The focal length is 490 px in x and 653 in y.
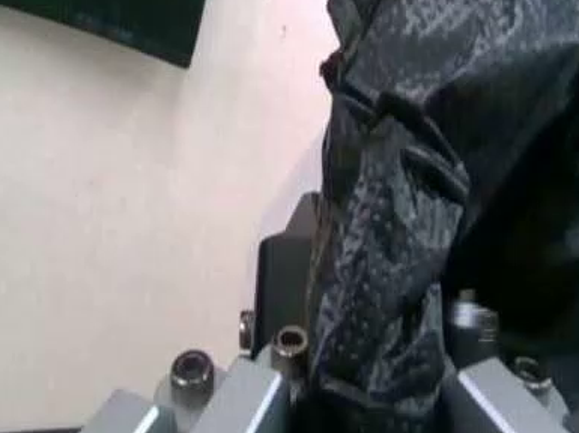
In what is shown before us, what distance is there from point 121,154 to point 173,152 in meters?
0.05

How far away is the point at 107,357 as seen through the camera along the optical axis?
527 millimetres

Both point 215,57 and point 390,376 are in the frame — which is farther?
point 215,57

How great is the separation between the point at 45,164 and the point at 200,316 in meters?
0.21

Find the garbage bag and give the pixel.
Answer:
[384, 311]

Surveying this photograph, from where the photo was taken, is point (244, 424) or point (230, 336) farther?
point (230, 336)

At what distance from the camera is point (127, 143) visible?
1.421ft

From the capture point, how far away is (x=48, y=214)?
1.416 ft

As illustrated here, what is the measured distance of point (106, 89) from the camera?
0.41m

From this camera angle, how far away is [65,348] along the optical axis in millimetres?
501

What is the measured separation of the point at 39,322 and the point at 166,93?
0.712 ft

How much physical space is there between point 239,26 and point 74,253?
8.77 inches

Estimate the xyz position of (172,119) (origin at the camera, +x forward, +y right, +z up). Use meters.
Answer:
(0.439, -0.106, 0.065)

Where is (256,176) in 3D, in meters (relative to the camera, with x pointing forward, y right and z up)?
(0.501, -0.033, 0.030)

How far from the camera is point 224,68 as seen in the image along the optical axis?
0.44 m

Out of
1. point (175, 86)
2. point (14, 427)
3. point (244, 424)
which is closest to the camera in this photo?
point (244, 424)

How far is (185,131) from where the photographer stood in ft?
1.48

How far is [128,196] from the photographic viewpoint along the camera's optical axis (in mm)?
455
